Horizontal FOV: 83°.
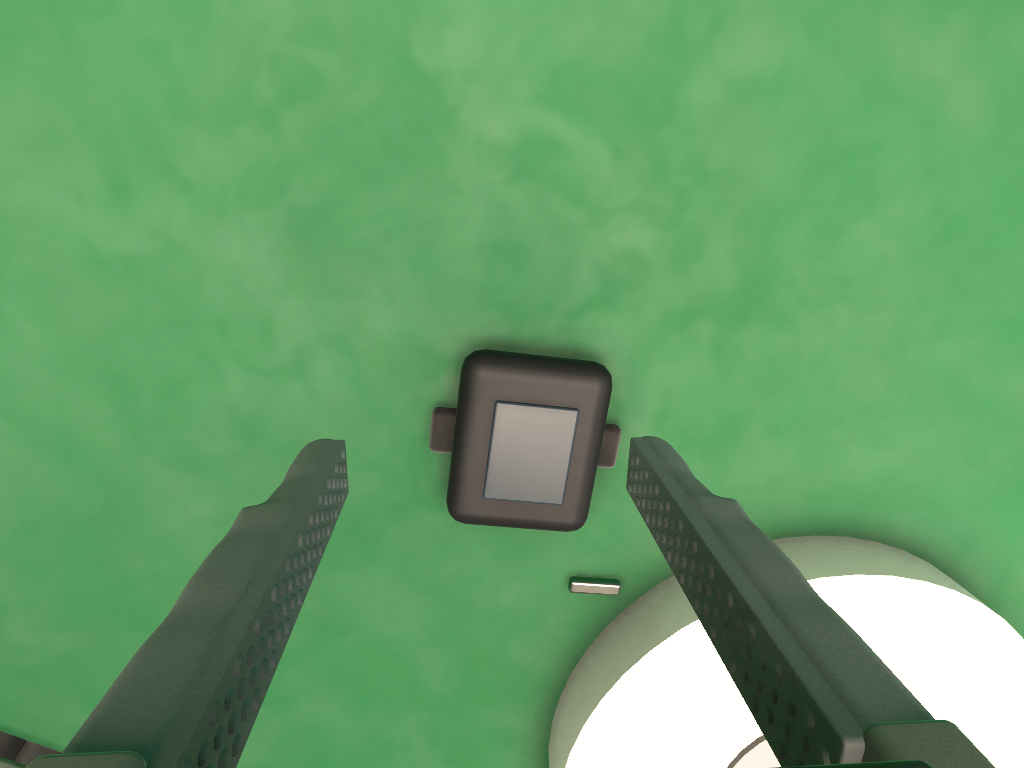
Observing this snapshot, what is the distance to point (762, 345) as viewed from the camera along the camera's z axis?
0.912 ft

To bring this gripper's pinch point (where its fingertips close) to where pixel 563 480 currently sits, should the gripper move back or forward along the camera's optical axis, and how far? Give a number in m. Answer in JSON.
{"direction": "forward", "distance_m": 0.097}

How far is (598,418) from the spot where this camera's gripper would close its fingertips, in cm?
10.4

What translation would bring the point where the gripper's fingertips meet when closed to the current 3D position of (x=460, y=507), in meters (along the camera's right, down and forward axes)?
(-0.018, 0.034, 0.101)

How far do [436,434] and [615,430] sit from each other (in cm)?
8.6

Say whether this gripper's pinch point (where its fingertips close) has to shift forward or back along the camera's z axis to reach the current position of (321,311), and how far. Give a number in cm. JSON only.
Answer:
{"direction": "forward", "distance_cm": 9.1}

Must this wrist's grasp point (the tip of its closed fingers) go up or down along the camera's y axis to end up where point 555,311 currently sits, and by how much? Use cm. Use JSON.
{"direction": "up", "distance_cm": 5.7}

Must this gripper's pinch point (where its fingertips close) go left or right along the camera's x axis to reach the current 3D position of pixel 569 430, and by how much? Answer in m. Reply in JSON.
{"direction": "right", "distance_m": 0.032}

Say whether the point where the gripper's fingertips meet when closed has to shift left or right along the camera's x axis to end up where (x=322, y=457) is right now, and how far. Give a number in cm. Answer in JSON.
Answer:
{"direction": "left", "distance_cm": 4.3}

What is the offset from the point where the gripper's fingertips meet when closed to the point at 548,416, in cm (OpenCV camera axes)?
(2.2, -0.9, 8.7)

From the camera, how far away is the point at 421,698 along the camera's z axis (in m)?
0.32

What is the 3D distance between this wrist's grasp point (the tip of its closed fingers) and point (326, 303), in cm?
13.2

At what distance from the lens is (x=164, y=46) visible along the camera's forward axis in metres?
0.22

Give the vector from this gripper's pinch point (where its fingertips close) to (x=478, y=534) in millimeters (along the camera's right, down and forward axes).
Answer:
(-11, 54, 130)

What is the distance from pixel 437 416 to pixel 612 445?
3.36 inches

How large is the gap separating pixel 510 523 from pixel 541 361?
0.08 meters

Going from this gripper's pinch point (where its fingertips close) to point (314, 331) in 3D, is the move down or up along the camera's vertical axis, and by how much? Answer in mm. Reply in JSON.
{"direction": "up", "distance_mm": 47}

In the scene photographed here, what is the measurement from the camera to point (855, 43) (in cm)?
24.2

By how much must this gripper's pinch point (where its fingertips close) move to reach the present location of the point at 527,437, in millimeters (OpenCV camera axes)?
(13, 1, 89)

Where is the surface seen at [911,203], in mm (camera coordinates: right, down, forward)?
(183, -83, 263)
